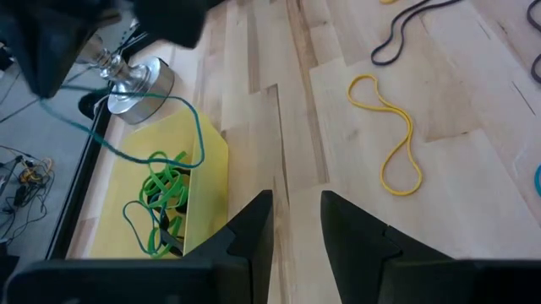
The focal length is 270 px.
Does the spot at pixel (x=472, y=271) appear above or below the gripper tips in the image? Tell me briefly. The spot at pixel (x=472, y=271) appears below the gripper tips in the image.
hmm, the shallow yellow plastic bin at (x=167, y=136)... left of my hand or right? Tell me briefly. Looks like left.
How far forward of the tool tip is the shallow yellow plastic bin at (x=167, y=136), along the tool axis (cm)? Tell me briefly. 23.3 cm in the pointing direction.
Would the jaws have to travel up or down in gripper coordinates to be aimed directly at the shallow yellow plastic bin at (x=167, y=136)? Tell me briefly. It's down in the gripper's frame.
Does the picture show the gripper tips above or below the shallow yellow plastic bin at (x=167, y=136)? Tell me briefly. The gripper tips appear below the shallow yellow plastic bin at (x=167, y=136) in the picture.
